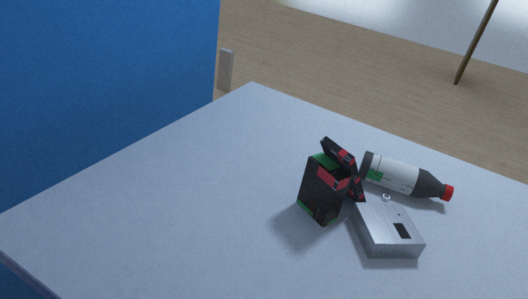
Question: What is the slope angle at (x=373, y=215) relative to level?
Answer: 0°

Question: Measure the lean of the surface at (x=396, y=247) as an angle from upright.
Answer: 1°

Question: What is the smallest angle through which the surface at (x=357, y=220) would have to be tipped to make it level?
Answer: 90°

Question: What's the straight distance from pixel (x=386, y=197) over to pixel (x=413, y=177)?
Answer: 61 millimeters

